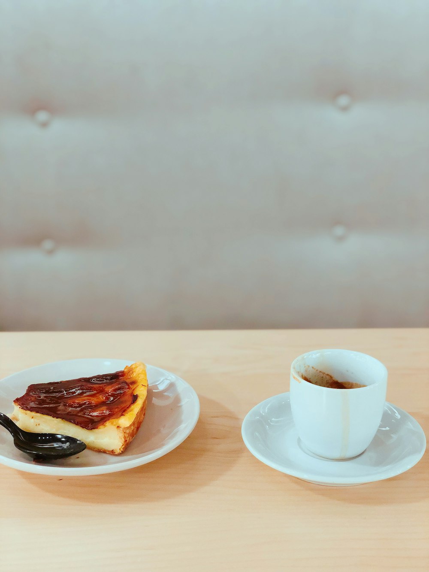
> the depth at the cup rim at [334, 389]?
The depth is 18.4 inches.
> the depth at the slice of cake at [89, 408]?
The depth is 20.8 inches.
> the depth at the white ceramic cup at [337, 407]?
The depth is 18.5 inches.
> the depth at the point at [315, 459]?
The depth is 19.3 inches.
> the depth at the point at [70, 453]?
The depth is 19.4 inches.
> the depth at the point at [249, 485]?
The depth is 19.1 inches.
